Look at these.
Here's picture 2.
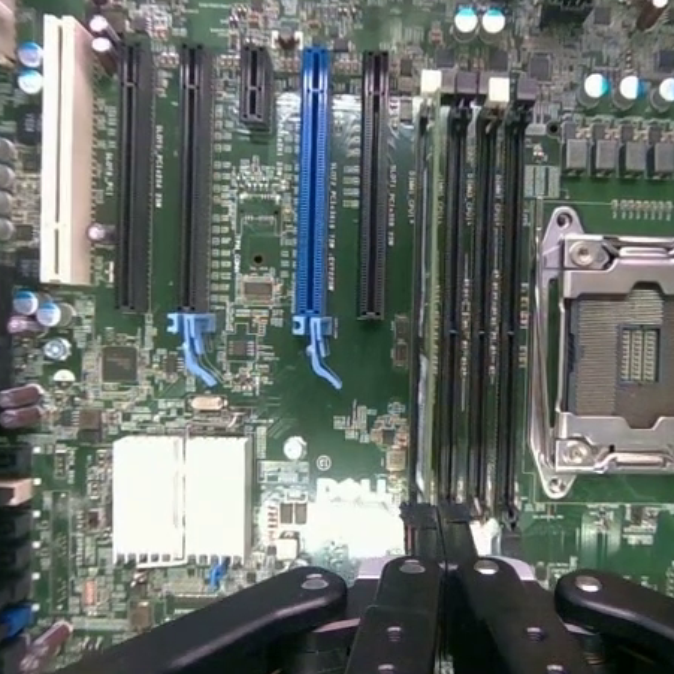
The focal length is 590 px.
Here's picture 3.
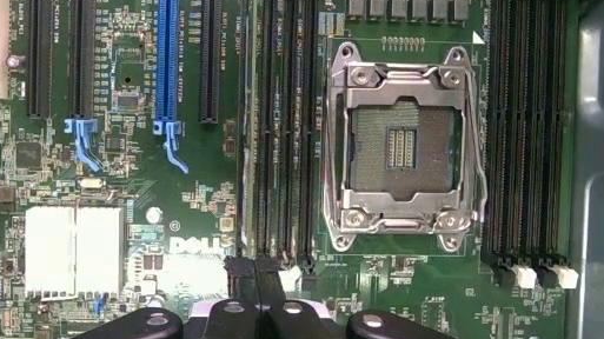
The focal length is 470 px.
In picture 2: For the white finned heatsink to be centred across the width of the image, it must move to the right.
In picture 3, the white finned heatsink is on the left.
